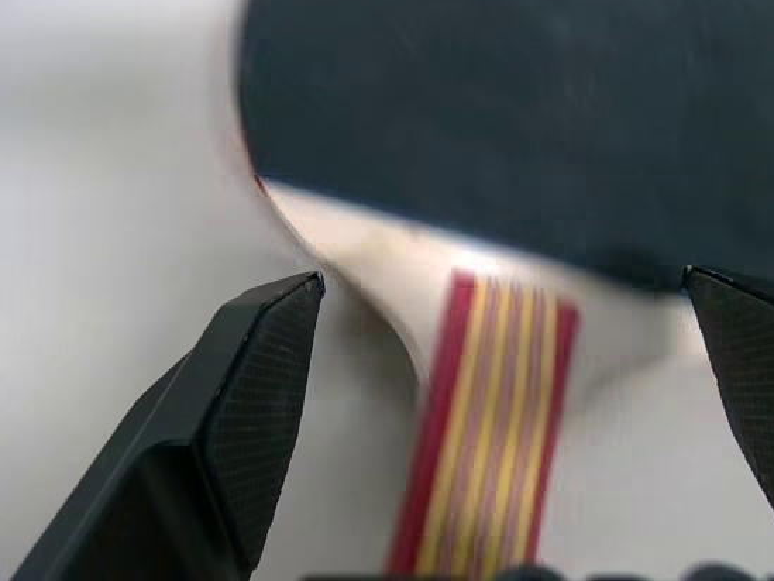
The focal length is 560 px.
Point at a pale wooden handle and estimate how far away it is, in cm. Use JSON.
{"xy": [485, 418], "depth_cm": 10.0}
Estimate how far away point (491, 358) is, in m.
0.104
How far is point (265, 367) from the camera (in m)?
0.075
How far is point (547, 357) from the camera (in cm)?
10.5
